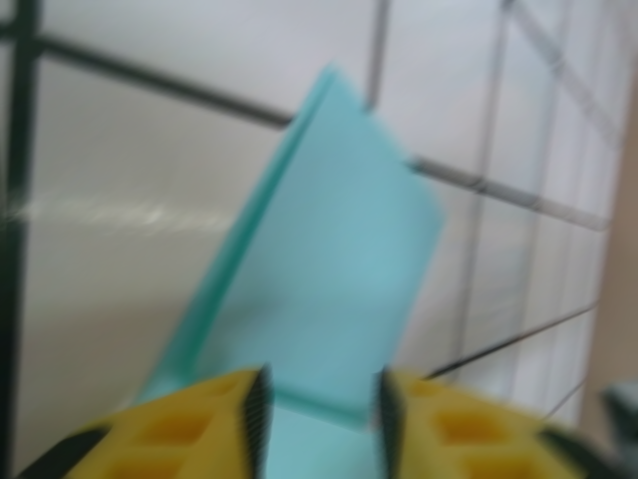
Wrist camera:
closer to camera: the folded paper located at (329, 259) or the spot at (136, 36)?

spot at (136, 36)

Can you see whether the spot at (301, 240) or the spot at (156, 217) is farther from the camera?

spot at (301, 240)

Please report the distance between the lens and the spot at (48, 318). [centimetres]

7.9

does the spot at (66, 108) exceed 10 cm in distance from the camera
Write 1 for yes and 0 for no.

0

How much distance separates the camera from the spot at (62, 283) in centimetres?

8.0

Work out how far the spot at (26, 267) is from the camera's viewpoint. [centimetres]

7.5

